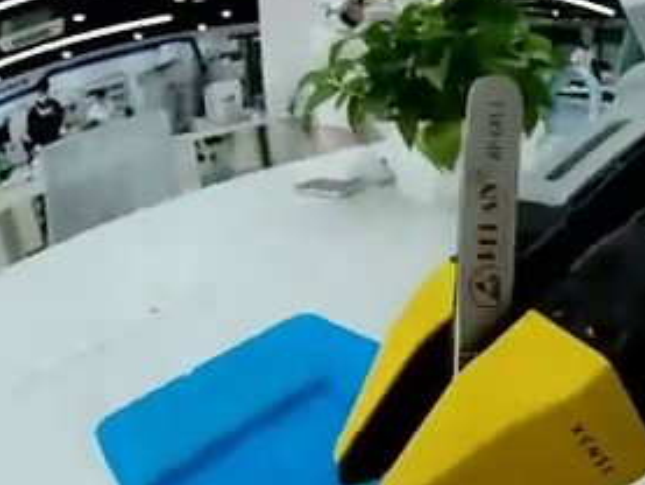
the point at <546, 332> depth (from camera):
0.062 metres
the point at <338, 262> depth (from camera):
0.567 metres
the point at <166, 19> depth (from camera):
5.005 metres
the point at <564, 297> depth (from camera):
0.065 metres
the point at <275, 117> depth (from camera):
3.091 metres
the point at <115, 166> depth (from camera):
1.580 metres
